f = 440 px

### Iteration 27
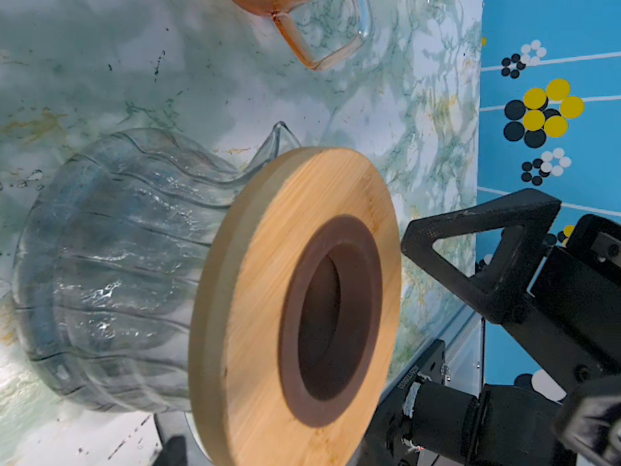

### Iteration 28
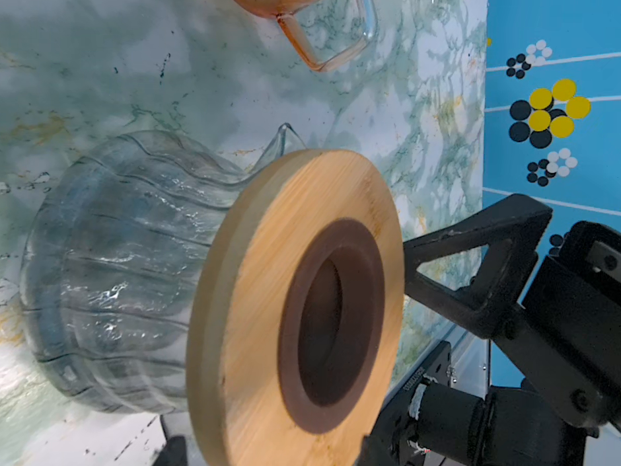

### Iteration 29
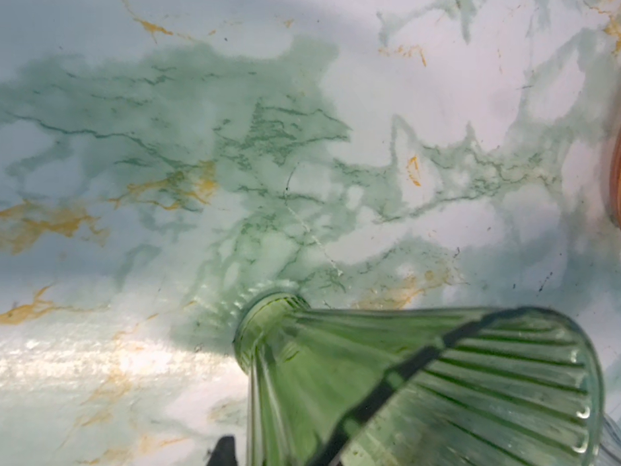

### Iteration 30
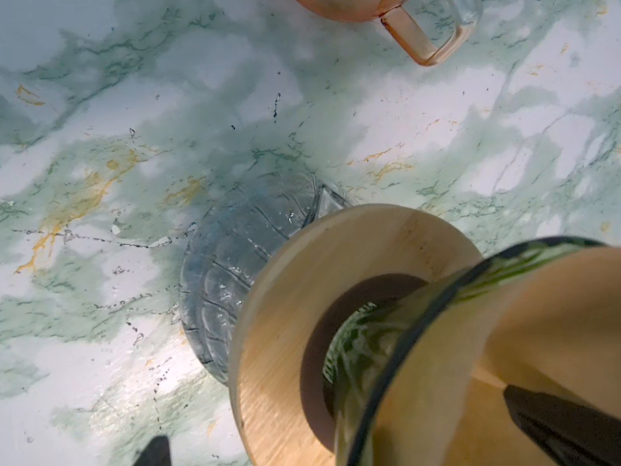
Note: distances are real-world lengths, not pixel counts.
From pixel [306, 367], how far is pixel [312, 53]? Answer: Roughly 0.160 metres
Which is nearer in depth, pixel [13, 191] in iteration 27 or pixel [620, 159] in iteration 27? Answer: Pixel [13, 191] in iteration 27
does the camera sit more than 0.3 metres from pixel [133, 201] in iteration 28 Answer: No
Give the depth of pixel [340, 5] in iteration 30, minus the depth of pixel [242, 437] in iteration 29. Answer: 0.058 metres
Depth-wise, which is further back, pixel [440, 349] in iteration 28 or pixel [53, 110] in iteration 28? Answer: Pixel [440, 349] in iteration 28
